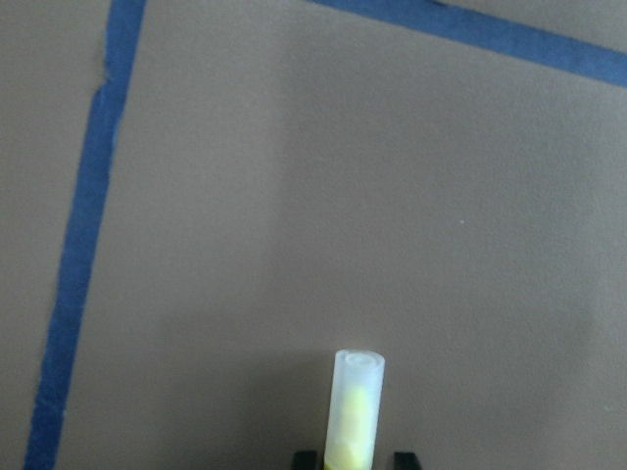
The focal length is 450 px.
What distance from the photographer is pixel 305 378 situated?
151 millimetres

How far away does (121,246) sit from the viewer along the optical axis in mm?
143

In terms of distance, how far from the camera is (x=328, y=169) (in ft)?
0.474

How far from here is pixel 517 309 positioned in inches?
6.00

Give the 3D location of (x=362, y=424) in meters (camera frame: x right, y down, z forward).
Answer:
(0.015, 0.061, 0.144)

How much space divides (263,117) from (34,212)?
0.077m

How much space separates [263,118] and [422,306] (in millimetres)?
80

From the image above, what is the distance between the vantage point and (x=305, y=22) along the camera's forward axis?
0.140 metres

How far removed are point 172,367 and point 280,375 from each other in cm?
3.5

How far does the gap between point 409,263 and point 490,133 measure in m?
0.049

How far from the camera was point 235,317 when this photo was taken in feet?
0.484

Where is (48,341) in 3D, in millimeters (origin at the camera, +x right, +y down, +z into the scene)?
(-85, 35, 145)

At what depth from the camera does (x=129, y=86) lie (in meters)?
0.139

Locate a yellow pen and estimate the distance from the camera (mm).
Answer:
[358,412], 143 mm

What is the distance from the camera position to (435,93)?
144 millimetres
